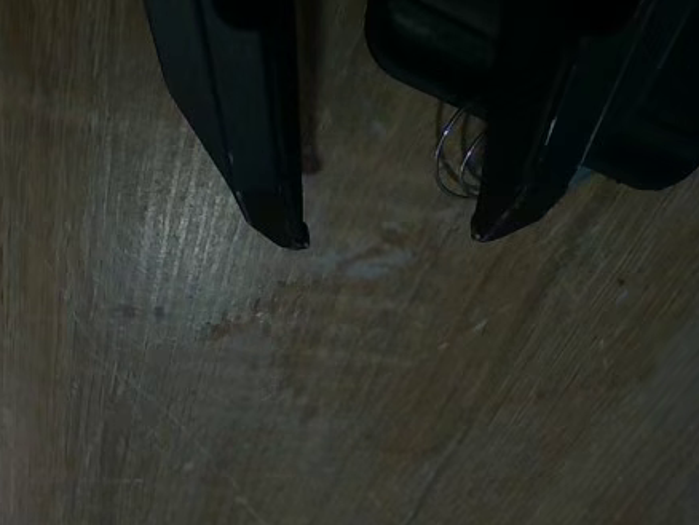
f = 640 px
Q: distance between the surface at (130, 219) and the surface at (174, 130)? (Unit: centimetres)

About 2.5cm.

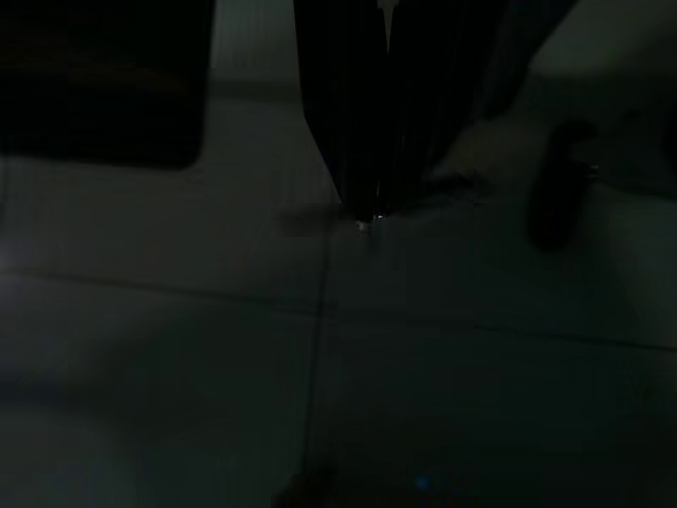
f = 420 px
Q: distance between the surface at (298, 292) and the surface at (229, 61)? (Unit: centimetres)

About 39.3cm.

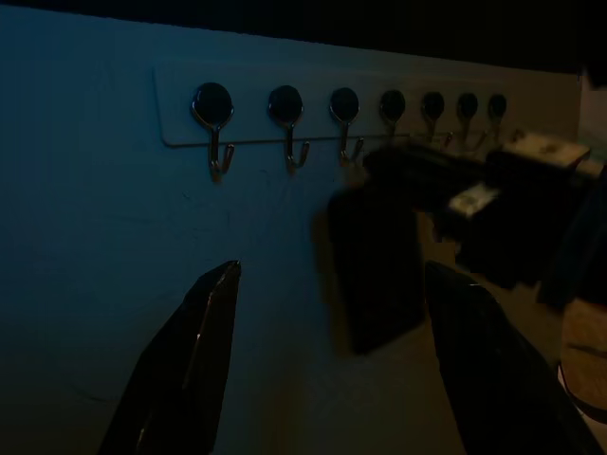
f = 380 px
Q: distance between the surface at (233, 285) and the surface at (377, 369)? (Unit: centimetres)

About 22.0cm.

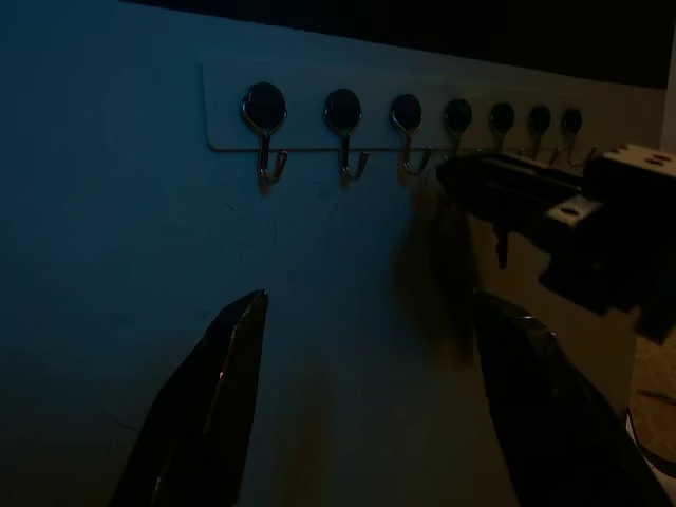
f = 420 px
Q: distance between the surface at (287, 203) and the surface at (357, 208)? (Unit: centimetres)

About 4.4cm.

